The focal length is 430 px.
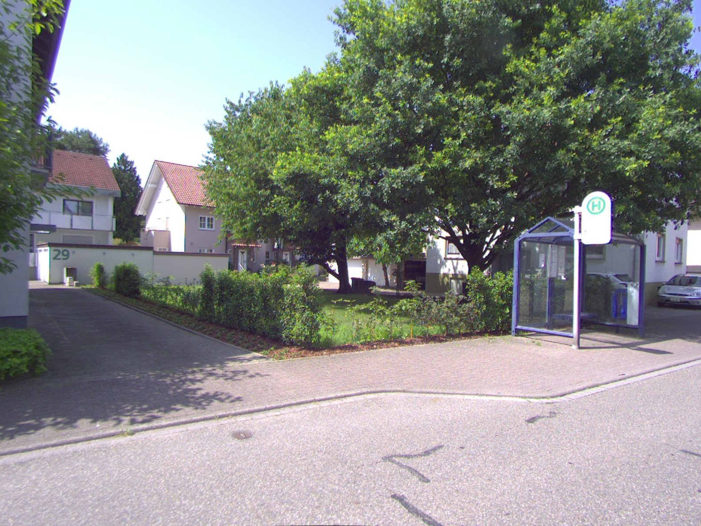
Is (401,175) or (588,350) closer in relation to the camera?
(588,350)

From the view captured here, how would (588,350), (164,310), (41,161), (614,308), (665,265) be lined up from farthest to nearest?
(665,265), (164,310), (614,308), (41,161), (588,350)

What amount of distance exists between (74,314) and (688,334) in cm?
1544

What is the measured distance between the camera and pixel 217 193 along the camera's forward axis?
18025mm

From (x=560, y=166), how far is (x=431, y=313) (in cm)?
491

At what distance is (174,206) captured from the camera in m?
37.9

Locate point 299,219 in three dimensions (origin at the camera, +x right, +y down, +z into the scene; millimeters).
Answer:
(-2160, -1725, 17936)

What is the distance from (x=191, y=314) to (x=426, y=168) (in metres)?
7.35

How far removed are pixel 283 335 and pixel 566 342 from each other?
5724 millimetres

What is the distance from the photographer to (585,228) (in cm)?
854

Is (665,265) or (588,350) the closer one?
(588,350)

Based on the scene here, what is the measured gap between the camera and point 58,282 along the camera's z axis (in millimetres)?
22881

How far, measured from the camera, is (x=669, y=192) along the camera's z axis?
11523 millimetres

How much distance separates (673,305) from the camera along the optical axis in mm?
19185

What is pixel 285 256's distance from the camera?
44.6 meters

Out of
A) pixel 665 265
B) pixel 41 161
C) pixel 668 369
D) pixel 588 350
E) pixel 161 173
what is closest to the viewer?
pixel 668 369

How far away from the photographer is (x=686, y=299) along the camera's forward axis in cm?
1908

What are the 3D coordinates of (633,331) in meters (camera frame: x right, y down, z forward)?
(6.71, 1.57, 10.64)

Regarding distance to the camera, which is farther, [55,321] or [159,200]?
[159,200]

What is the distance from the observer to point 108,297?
15.5 meters

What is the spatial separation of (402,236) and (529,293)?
11.8 feet

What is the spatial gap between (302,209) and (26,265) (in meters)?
10.6

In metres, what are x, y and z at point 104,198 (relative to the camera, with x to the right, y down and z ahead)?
(-19.80, -4.96, 33.65)
